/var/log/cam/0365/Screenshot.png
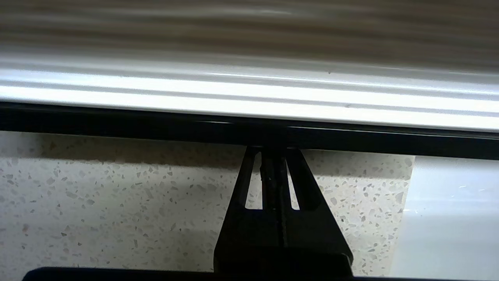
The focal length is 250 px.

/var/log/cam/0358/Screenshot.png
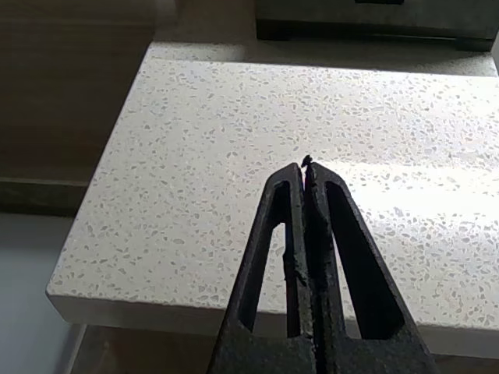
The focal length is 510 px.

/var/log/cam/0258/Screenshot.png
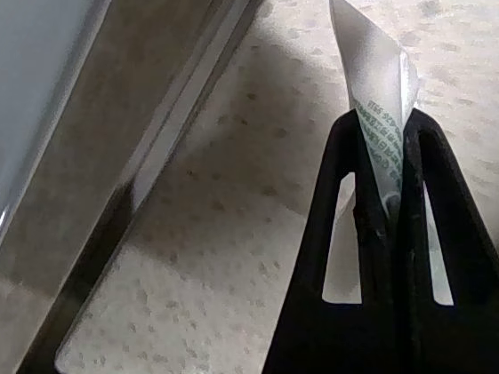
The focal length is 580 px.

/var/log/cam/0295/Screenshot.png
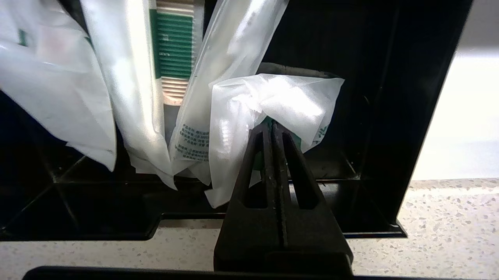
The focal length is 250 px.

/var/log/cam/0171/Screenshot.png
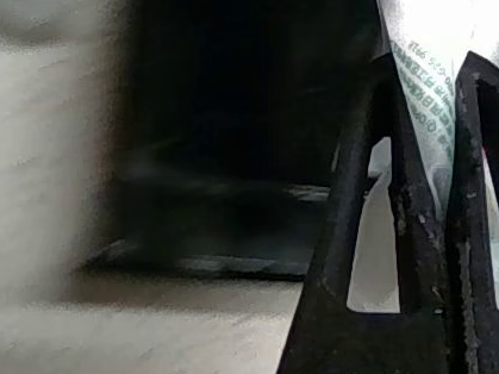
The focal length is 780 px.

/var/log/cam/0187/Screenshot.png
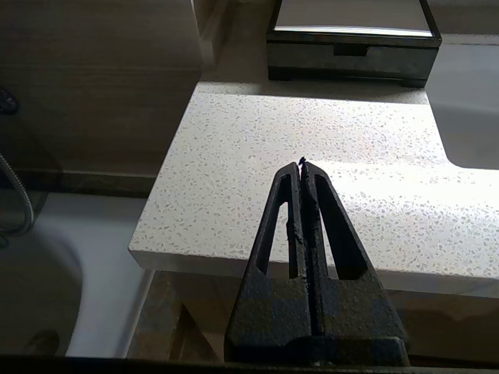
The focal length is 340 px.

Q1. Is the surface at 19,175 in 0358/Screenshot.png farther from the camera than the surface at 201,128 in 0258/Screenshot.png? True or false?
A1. True

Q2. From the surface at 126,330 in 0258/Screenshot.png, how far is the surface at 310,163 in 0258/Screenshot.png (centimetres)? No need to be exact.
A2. ~9 cm

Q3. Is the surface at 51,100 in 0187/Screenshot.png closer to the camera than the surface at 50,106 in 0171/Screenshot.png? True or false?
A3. False

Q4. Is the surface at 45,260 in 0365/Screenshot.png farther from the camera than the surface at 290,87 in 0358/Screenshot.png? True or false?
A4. False

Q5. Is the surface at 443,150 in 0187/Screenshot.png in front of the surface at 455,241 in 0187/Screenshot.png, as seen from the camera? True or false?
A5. False

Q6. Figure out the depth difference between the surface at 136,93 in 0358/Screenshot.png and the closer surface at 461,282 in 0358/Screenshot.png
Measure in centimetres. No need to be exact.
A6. ~14 cm

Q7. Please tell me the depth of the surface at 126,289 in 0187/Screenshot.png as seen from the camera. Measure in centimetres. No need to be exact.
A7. ~56 cm

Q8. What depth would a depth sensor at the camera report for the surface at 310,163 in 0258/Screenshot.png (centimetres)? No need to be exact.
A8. ~17 cm

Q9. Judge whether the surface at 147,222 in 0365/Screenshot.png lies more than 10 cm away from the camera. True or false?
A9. True

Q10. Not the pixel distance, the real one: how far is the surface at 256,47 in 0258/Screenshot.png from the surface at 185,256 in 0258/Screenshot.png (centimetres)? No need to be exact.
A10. ~7 cm

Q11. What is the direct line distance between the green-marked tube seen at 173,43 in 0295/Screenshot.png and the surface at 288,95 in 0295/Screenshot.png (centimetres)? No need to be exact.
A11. ~6 cm

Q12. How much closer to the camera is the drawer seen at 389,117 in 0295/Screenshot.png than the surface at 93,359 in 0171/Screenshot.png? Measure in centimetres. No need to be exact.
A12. 13 cm

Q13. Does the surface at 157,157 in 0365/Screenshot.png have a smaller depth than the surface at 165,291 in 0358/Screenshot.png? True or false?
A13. True

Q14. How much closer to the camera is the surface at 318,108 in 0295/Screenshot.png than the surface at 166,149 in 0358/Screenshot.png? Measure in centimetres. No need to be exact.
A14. 28 cm

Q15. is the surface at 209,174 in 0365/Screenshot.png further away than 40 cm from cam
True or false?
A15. False

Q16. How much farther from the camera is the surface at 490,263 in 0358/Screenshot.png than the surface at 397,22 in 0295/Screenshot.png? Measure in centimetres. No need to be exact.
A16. 20 cm

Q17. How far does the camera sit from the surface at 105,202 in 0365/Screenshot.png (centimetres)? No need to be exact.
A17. ~16 cm

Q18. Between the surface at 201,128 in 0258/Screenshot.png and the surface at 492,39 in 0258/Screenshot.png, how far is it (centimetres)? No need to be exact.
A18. ~8 cm

